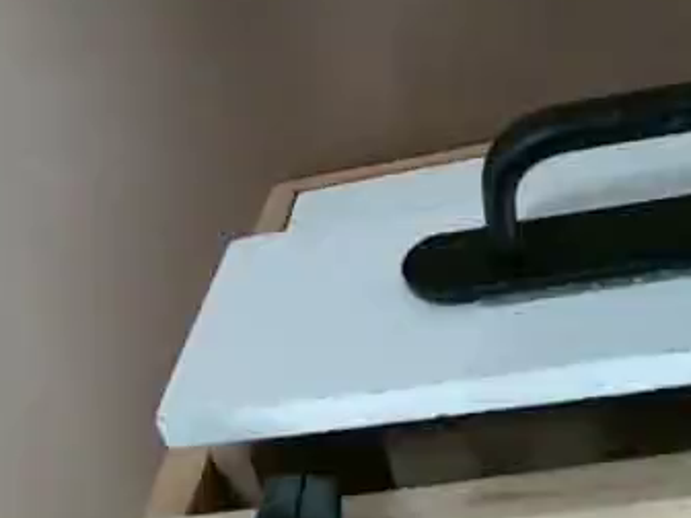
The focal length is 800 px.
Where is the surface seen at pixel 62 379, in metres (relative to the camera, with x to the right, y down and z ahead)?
(-0.145, 0.062, 0.410)

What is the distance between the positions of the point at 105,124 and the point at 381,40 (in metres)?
0.124

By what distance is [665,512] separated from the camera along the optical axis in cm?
15.2

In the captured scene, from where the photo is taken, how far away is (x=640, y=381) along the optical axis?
15.2 centimetres

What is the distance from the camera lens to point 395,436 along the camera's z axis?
0.179 metres

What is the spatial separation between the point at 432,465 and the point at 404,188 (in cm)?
14.5

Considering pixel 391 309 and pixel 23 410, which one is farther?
pixel 23 410

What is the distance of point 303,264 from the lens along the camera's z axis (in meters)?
0.213

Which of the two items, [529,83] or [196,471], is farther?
[529,83]

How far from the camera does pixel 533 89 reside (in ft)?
1.065

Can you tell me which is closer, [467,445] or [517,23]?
[467,445]

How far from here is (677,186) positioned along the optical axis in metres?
0.194

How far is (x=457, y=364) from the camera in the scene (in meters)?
0.163

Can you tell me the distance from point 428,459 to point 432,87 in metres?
0.190

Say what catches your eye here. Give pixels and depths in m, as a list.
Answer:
- drawer (515, 311): 0.171 m
- black handle (657, 126): 0.153 m

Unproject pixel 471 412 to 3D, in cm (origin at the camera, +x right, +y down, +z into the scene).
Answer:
(2.6, 3.1, 16.1)

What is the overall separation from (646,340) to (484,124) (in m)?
0.193

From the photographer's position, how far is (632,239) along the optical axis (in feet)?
0.560
